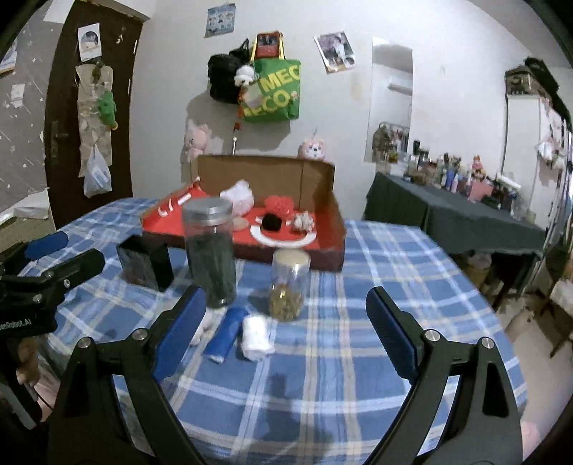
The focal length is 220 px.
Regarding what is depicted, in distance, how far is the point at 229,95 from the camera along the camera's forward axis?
108.1 cm

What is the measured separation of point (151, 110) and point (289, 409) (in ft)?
5.955

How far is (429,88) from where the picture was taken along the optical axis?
103.1cm

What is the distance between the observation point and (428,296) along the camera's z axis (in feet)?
0.928

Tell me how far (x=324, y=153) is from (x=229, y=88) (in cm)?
68.0

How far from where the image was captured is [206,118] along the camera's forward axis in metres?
1.272

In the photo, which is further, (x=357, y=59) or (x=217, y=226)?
(x=357, y=59)

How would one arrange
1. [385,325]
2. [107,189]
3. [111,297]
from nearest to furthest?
[385,325], [111,297], [107,189]

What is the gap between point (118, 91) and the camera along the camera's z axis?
1.037 meters

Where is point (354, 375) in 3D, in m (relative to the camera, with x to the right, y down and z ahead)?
(0.069, 0.146, 0.175)

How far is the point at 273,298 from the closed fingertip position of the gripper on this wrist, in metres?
0.120

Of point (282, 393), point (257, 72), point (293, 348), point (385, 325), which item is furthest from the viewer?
point (257, 72)

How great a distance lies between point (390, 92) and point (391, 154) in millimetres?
425

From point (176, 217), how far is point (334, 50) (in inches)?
53.11

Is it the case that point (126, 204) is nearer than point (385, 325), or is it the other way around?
point (385, 325)

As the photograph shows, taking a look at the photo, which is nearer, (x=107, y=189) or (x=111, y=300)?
(x=111, y=300)

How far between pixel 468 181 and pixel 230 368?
4.974 ft

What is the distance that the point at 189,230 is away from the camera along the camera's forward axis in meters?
0.214

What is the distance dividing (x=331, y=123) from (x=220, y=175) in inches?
37.74

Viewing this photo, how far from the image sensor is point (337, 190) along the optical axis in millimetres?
1399

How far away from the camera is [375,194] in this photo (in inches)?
50.70

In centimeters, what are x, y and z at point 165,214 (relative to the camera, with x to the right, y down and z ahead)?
(-25.3, -3.0, 42.4)

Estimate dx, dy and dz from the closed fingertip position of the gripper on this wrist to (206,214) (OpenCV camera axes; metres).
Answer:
(-0.077, -0.050, 0.076)

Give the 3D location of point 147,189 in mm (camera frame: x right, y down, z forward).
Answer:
(-1096, -312, 1512)

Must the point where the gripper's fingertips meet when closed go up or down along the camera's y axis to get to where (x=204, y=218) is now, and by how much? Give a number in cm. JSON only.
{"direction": "up", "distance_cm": 4.6}

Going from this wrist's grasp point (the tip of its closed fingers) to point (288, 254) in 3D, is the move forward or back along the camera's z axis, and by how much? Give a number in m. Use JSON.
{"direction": "forward", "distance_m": 0.108}

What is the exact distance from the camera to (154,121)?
4.232 ft
